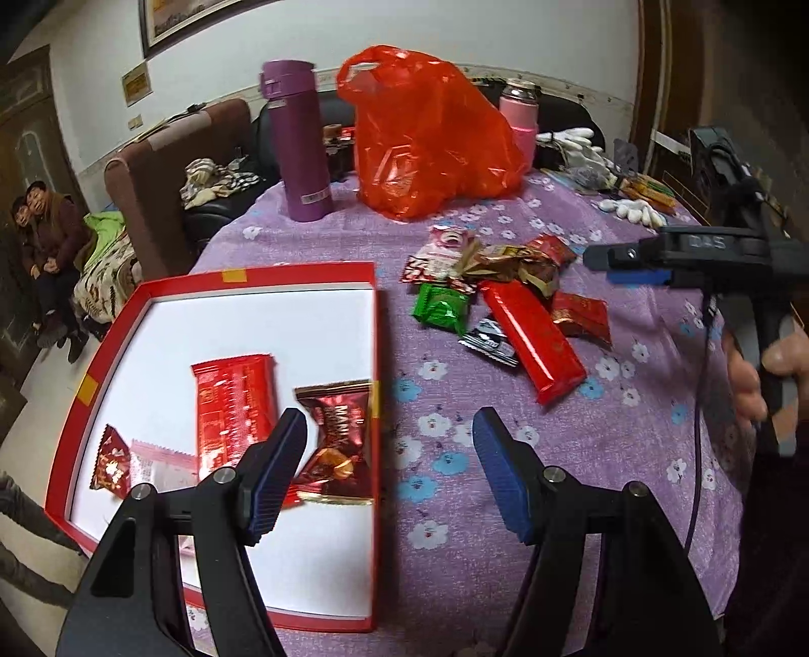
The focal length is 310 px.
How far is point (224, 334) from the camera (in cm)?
24.9
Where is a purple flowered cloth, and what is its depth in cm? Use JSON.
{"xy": [450, 569], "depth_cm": 13.2}
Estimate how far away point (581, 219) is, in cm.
38.1
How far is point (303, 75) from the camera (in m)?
0.259
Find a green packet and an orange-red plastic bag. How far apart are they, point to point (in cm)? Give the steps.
Green packet: at (439, 307), depth ≈ 25.1 cm
Orange-red plastic bag: at (434, 142), depth ≈ 33.7 cm
Offset in the image plane ≈ 21.7 cm
Depth offset = 33.7 − 25.1 = 8.6 cm
Total distance = √(offset in the image plane² + depth offset²) = √(21.7² + 8.6²) = 23.3 cm
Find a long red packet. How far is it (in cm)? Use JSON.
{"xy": [549, 359], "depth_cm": 20.0}
